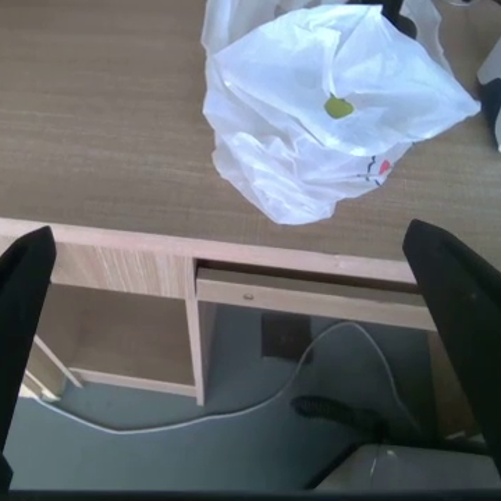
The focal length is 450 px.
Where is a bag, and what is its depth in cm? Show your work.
Pixel: (331, 91)
Edges: (203, 112), (478, 112)
Apparent span = 478 - 203 = 275 px
Physical span ~ 19.2 cm
Distance = focal length * physical span / apparent span = 450 * 19.2 / 275 = 31.4 cm
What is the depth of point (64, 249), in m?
0.431
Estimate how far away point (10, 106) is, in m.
0.449
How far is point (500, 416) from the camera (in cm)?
8.7
